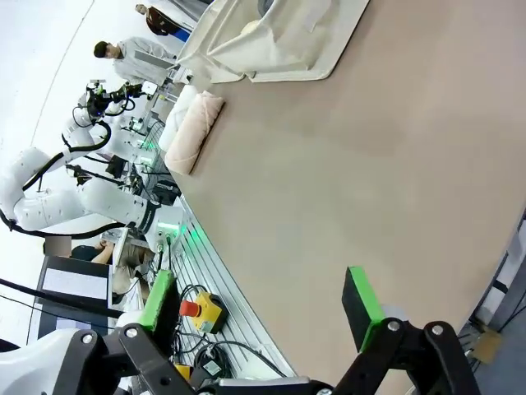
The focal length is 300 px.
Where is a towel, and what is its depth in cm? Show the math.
Pixel: (196, 127)
Edge pixels: (174, 171), (212, 94)
Apparent span = √((212 - 174)² + (171 - 94)²) = 86 px
True span ≈ 21.6 cm
Depth = focal length · true span / apparent span = 300 · 21.6 / 86 = 75.3 cm
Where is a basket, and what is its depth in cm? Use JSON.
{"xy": [279, 45], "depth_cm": 35.7}
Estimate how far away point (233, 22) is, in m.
0.553
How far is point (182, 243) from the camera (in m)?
1.030
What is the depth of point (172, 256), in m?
1.070
